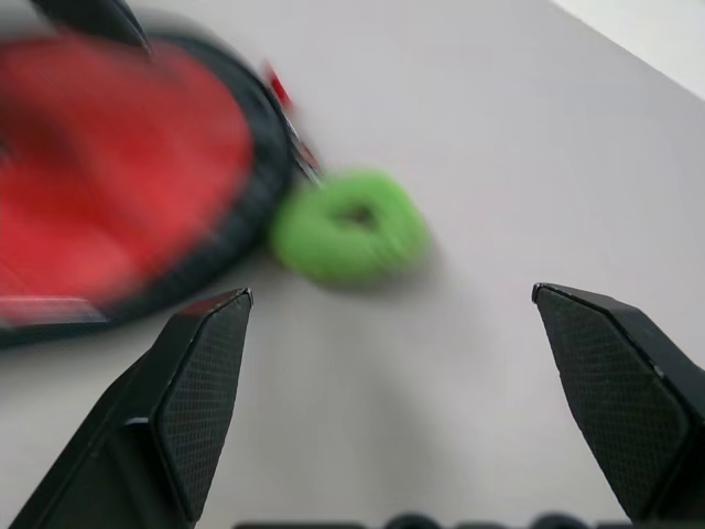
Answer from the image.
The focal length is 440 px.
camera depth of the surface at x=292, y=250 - 7 in
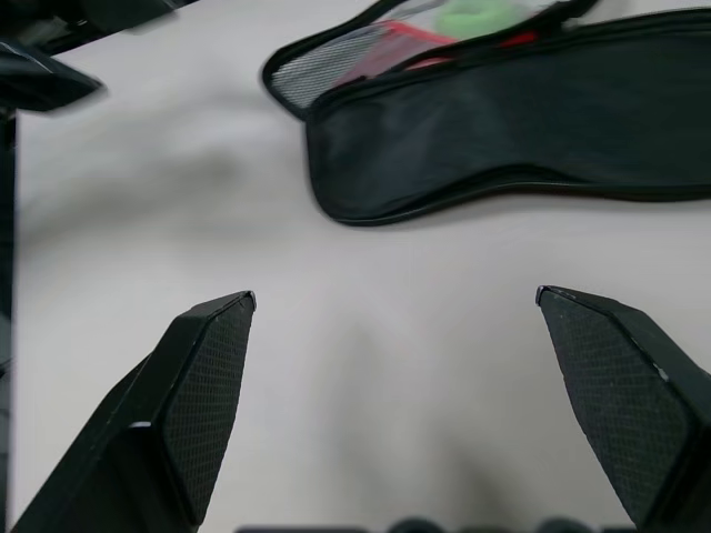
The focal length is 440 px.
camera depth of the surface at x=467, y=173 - 8 in
